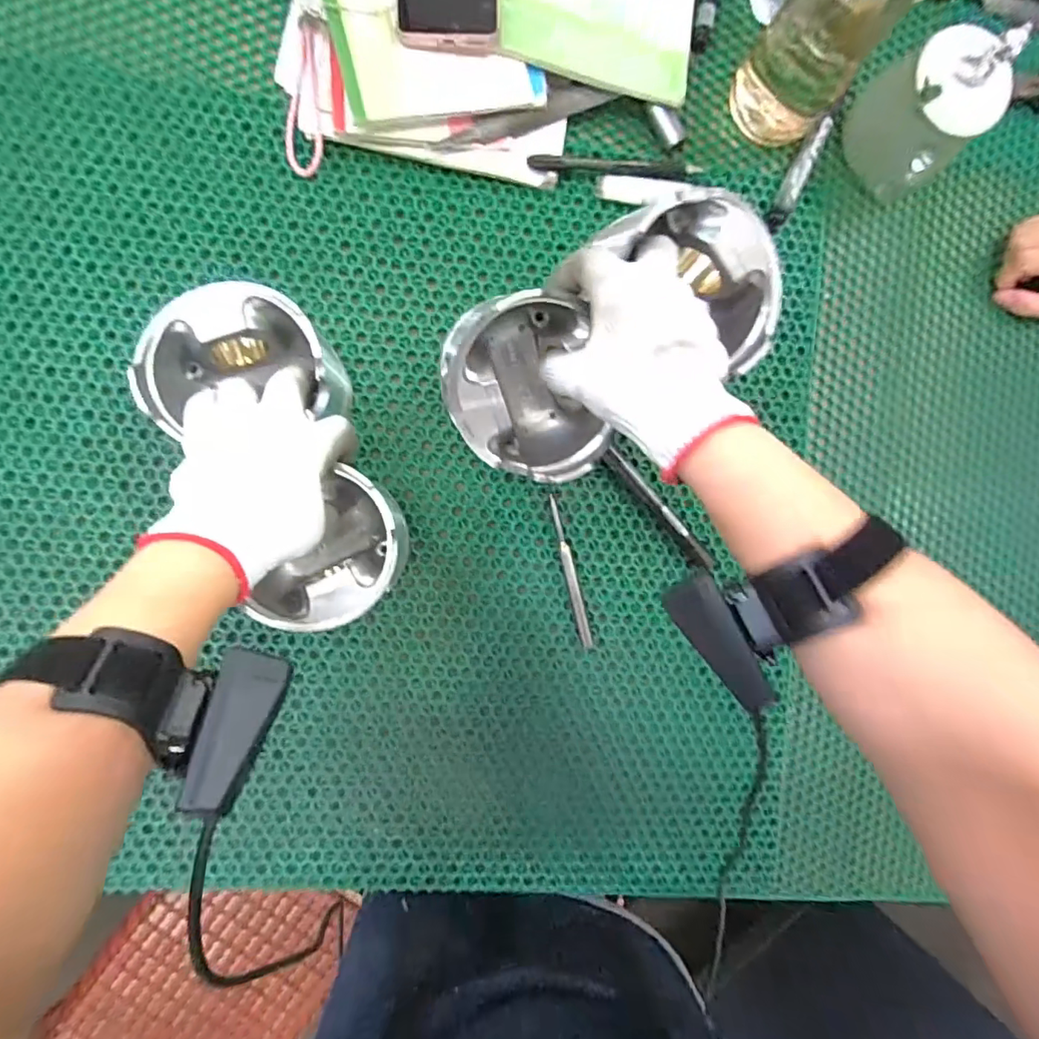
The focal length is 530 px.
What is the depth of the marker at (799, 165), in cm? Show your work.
Opposite edges: (830, 113), (770, 230)
Real size across the line of sight ≈ 11.6 cm
Size in pixels = √((830 - 770)² + (230 - 113)²) = 131 px
Depth = focal length · real size / size in pixels = 530 · 11.6 / 131 = 46.9 cm
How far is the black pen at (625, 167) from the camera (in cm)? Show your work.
Opposite edges: (527, 164), (701, 171)
Real size across the line of sight ≈ 14.7 cm
Size in pixels = √((701 - 527)² + (171 - 164)²) = 174 px
Depth = focal length · real size / size in pixels = 530 · 14.7 / 174 = 44.8 cm
